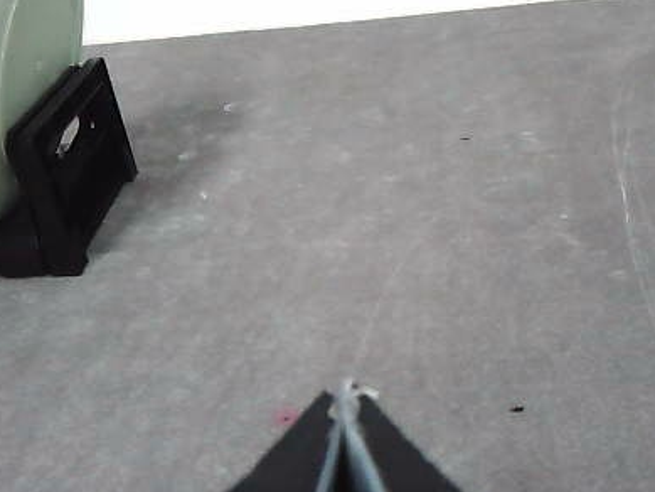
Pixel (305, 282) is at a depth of 36.8 centimetres.
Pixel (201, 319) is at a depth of 35.3 centimetres.
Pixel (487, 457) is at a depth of 26.4 centimetres.
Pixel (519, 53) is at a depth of 59.5 centimetres.
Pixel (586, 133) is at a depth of 46.5 centimetres.
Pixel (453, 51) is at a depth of 61.7 centimetres.
